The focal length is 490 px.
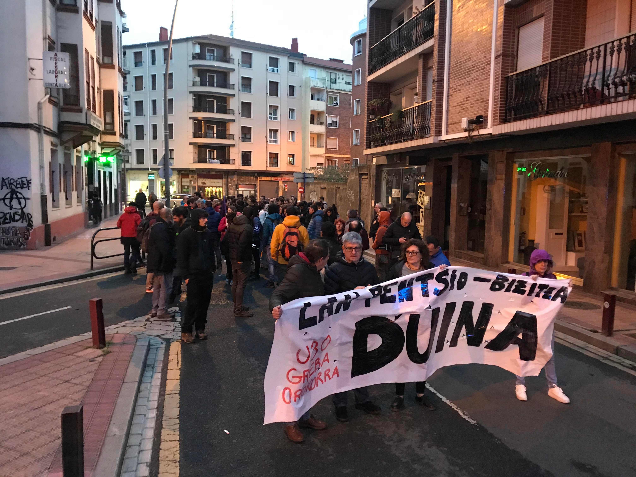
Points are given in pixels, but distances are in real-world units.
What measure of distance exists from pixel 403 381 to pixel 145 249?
20.3 ft

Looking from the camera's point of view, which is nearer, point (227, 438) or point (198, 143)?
point (227, 438)

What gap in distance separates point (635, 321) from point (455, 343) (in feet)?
16.6

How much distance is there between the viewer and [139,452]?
4.10 meters

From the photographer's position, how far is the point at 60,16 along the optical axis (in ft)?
63.1

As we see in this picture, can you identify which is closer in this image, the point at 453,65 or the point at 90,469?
the point at 90,469

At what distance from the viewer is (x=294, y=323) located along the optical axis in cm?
416

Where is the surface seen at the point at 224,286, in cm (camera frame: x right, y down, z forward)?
(-215, 110, 1131)

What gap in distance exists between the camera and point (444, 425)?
4.55 m

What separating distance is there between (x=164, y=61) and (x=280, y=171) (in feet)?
58.9

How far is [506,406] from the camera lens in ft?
16.3

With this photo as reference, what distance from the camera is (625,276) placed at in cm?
1023

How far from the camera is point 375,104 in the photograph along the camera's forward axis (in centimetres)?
2106

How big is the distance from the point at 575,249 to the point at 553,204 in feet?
4.29

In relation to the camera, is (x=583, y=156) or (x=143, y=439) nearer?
(x=143, y=439)

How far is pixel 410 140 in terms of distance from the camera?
57.7 feet

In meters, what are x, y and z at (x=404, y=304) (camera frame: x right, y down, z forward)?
(0.85, 0.65, 4.80)

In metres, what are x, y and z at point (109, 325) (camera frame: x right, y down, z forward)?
(-3.38, 1.41, 7.94)

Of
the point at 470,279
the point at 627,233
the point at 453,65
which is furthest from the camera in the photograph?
the point at 453,65

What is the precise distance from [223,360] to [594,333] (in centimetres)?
554

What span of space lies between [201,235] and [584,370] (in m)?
5.38

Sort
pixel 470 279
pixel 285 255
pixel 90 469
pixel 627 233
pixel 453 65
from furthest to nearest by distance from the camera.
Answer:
1. pixel 453 65
2. pixel 627 233
3. pixel 285 255
4. pixel 470 279
5. pixel 90 469

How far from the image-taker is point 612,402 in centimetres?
516
